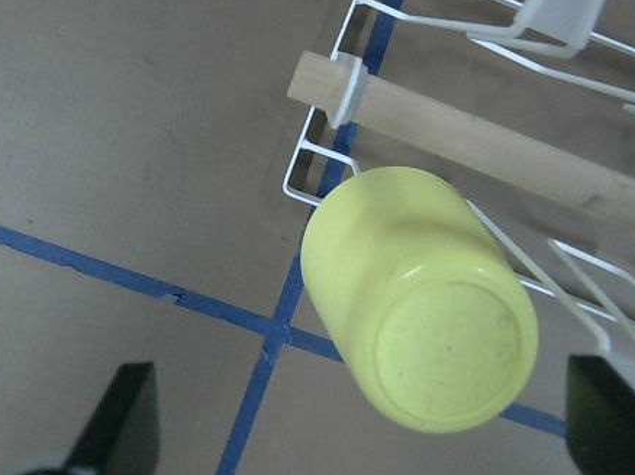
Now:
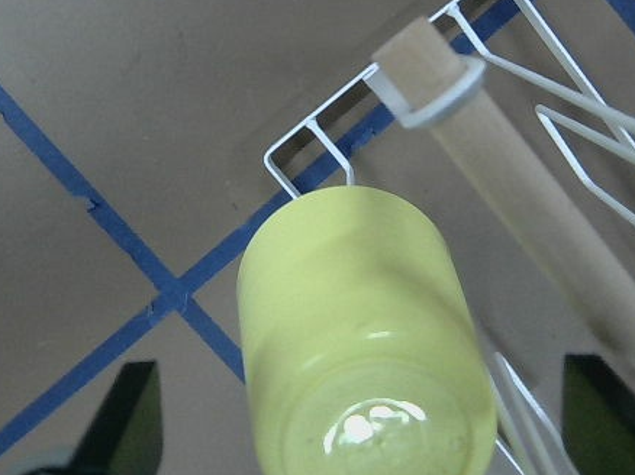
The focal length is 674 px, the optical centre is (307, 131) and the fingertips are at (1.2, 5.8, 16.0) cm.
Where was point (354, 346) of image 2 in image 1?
[395, 290]
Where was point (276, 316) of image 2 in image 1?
[337, 301]
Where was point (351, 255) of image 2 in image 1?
[368, 229]
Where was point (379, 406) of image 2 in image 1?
[434, 323]
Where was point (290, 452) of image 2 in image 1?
[390, 388]
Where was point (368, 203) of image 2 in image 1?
[368, 184]
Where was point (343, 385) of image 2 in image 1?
[401, 321]
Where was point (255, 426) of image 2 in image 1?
[359, 382]
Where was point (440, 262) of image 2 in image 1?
[441, 200]
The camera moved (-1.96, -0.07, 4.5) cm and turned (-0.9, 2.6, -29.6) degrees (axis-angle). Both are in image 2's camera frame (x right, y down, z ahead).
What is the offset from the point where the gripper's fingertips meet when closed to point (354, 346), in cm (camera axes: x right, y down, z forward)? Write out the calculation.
Same point in image 1: (395, 290)
Lens distortion: small
Without the rotation = (395, 290) rotated by (0.9, -2.6, 29.6) degrees = (278, 294)
Parallax in x = 278 - 354 = -76 px
Pixels from centre = 278 - 307 = -29 px
Depth = (focal length * move right - pixels from centre * move ahead) / parallax = (674 * (-1.96) - (-29) * 4.5) / (-76) = (-1321.04 - (-130.5)) / (-76) = -1190.54 / (-76) = 15.7 cm
Right of the camera = (x - centre x) * depth / focal length = (354 - 307) * 15.7 / 674 = 1.1 cm
Down from the camera = (y - centre y) * depth / focal length = (346 - 131) * 15.7 / 674 = 5.0 cm
From the fingertips = (right, down, depth) - fingertips = (1.1, 5.0, 15.7) - (1.2, 5.8, 16.0) = (-0.1, -0.8, -0.3) cm
Between the fingers? yes
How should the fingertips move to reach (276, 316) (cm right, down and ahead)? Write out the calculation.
Same point in image 1: (337, 301)
Lens distortion: small
Without the rotation = (337, 301) rotated by (0.9, -2.6, 29.6) degrees = (223, 275)
Parallax in x = 223 - 276 = -53 px
Pixels from centre = 223 - 307 = -84 px
Depth = (focal length * move right - pixels from centre * move ahead) / parallax = (674 * (-1.96) - (-84) * 4.5) / (-53) = (-1321.04 - (-378)) / (-53) = -943.04 / (-53) = 17.8 cm
Right of the camera = (x - centre x) * depth / focal length = (276 - 307) * 17.8 / 674 = -0.8 cm
Down from the camera = (y - centre y) * depth / focal length = (316 - 131) * 17.8 / 674 = 4.9 cm
From the fingertips = (right, down, depth) - fingertips = (-0.8, 4.9, 17.8) - (1.2, 5.8, 16.0) = (-2.0, -0.9, 1.8) cm
Between the fingers? no
